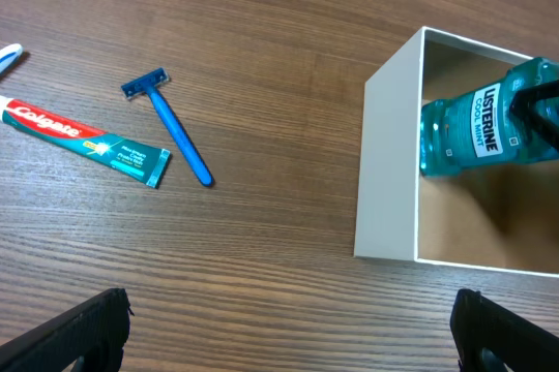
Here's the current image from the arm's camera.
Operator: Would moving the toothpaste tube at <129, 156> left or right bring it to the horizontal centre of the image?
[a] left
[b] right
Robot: [b] right
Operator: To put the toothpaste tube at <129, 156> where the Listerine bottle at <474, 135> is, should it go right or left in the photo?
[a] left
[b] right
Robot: [b] right
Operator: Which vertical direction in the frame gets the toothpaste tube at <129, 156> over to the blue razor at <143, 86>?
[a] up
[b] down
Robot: [a] up
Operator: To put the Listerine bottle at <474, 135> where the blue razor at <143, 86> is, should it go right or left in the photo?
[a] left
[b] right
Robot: [a] left
